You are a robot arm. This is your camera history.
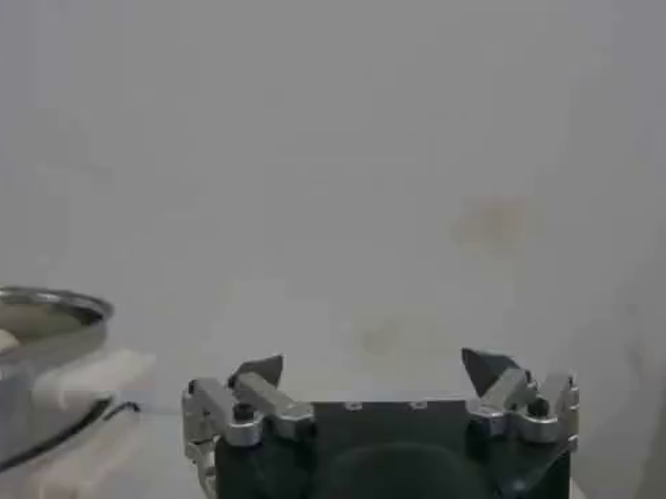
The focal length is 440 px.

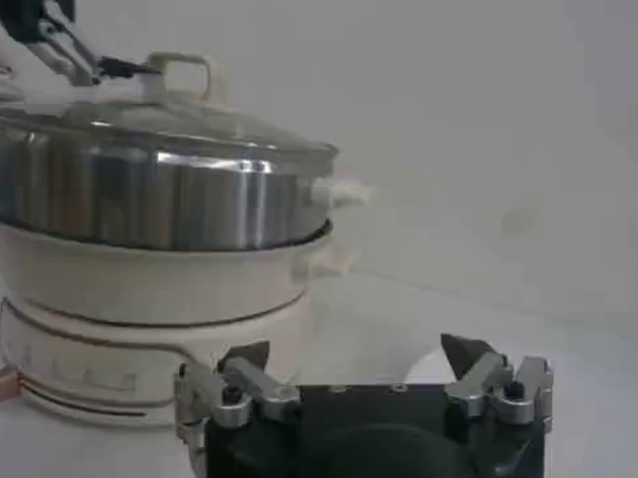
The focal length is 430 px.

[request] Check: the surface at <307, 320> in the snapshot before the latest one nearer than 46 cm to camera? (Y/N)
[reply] N
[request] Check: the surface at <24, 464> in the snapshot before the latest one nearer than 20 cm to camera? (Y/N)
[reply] N
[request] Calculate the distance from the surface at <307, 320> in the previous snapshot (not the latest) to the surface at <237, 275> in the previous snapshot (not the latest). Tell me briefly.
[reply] Somewhere around 12.3 cm.
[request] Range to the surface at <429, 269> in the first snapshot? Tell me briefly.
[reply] Estimated at 64.2 cm.
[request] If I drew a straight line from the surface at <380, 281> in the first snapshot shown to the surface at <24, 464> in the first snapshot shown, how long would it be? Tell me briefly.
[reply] Around 46.3 cm, point to point.
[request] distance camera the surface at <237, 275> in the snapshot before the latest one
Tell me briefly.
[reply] The surface at <237, 275> in the snapshot before the latest one sits about 67.1 cm away.
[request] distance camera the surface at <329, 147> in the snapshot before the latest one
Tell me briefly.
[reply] 64.5 cm from the camera.
